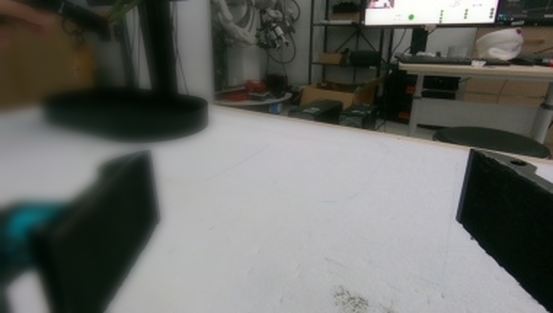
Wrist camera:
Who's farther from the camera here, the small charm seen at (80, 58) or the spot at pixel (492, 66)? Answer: The spot at pixel (492, 66)
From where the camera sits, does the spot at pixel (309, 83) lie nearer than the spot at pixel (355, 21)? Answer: No
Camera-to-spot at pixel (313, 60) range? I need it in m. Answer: Approx. 3.49 metres
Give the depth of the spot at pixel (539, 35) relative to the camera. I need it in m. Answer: Approx. 1.74 metres
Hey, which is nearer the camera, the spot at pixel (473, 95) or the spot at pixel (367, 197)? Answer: The spot at pixel (367, 197)
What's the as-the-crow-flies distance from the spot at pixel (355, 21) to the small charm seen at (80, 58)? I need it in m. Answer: Approx. 3.00 metres
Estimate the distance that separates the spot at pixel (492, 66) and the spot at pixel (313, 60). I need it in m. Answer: Approx. 2.38 metres
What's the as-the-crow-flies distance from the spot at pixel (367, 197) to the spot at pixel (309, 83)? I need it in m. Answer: Approx. 3.33 metres
